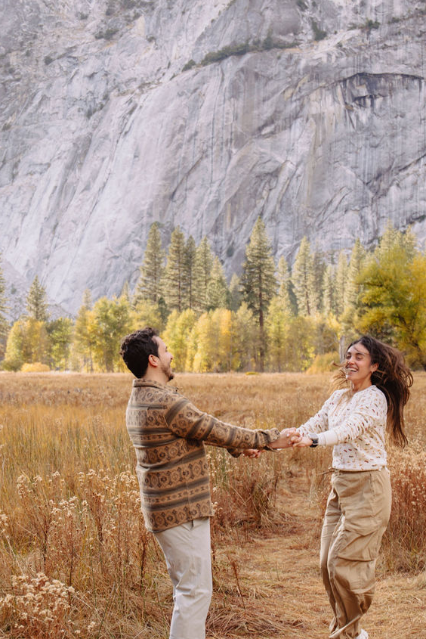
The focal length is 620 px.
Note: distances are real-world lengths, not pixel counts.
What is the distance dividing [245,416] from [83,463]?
5.02m

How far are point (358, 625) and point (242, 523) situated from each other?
3433mm

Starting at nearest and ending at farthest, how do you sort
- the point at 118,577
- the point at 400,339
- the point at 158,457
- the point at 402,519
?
1. the point at 158,457
2. the point at 118,577
3. the point at 402,519
4. the point at 400,339

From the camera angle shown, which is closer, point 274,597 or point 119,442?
point 274,597

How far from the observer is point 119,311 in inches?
2360

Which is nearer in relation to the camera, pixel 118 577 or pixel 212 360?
pixel 118 577

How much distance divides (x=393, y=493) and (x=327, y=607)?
194 centimetres

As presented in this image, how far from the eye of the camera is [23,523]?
5476mm

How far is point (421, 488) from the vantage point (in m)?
6.44

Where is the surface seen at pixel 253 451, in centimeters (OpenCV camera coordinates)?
(26, 83, 383)

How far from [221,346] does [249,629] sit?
184 ft

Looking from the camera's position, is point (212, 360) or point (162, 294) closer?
point (212, 360)

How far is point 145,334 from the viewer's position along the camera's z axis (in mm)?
3613

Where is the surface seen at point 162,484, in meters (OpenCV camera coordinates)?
(-0.27, 0.91, 3.39)

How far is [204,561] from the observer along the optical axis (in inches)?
134

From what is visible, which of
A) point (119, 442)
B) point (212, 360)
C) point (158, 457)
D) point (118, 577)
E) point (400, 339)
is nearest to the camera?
point (158, 457)

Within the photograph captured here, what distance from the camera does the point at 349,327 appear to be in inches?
2167

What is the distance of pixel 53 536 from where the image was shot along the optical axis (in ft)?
16.1

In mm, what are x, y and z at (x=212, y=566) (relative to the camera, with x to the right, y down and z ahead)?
(4, 2206, 5473)

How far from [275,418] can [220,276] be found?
67435mm

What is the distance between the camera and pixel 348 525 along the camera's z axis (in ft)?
12.9

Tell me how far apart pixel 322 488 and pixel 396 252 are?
32722 millimetres

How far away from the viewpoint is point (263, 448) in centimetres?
366
